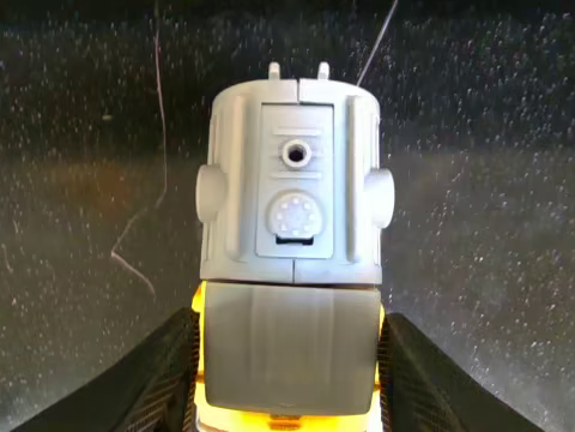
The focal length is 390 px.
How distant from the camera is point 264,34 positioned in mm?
175

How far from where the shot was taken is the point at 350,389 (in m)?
0.09

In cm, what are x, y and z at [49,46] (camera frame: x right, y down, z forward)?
(-10.9, -7.8, 17.1)

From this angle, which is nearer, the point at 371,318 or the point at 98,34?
the point at 371,318

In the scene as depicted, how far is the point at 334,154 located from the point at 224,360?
54 mm

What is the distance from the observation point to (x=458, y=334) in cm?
15.3

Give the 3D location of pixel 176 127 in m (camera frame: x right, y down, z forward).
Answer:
(-0.048, -0.038, 0.166)

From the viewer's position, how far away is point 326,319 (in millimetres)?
88

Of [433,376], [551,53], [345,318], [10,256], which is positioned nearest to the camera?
[433,376]

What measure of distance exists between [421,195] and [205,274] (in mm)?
107

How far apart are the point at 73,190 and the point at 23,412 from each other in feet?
0.29

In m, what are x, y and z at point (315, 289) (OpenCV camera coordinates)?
(0.006, 0.017, 0.088)

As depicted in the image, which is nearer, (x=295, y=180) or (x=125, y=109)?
(x=295, y=180)

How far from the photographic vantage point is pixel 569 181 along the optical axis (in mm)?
167

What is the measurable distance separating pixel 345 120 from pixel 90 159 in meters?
0.12

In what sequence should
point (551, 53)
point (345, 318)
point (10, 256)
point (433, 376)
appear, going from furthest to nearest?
point (551, 53) → point (10, 256) → point (345, 318) → point (433, 376)

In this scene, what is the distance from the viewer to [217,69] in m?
0.17

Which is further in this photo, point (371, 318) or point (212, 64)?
point (212, 64)

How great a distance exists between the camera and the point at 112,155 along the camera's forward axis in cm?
16.3

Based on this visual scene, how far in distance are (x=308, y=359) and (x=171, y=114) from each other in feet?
0.41

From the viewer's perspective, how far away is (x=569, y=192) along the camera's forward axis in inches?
6.53

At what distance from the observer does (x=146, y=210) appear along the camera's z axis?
159 mm

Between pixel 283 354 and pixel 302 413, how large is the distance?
1.4 cm
